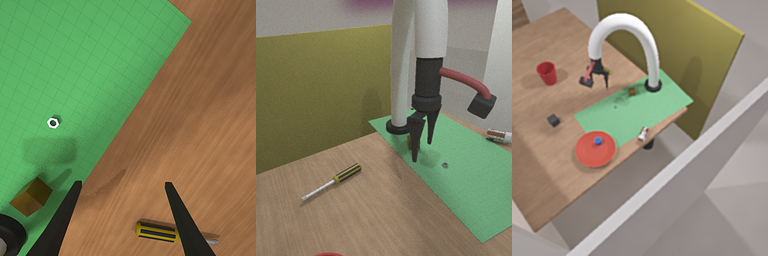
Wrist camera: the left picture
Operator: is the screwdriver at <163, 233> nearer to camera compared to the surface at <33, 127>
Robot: no
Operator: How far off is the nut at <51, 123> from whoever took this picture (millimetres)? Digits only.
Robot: 205
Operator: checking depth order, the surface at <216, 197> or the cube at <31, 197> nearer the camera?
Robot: cube at <31, 197>
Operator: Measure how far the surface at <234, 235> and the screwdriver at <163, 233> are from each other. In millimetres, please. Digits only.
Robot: 147
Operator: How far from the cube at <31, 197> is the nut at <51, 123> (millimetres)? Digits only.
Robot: 100
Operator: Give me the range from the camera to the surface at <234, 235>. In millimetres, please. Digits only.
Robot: 297
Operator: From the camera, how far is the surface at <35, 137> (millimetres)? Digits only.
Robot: 213
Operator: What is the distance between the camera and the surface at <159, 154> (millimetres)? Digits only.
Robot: 233
